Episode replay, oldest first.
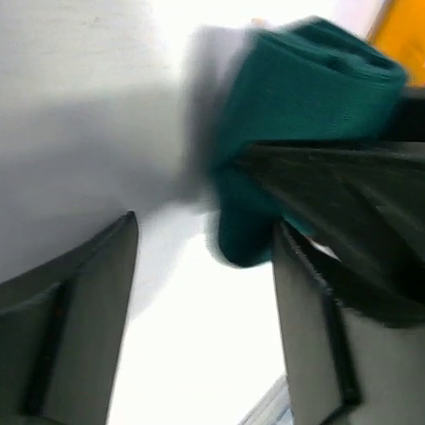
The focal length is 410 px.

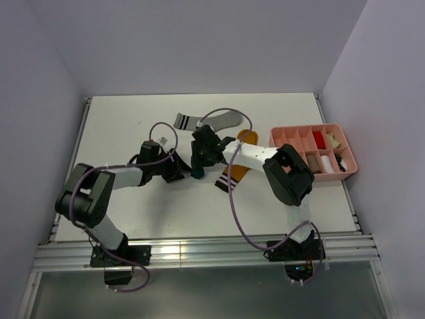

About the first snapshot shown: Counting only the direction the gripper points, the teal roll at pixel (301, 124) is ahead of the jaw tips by 1.4 cm.
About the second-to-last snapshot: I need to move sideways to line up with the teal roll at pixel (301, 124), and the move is 3.1 cm to the right.
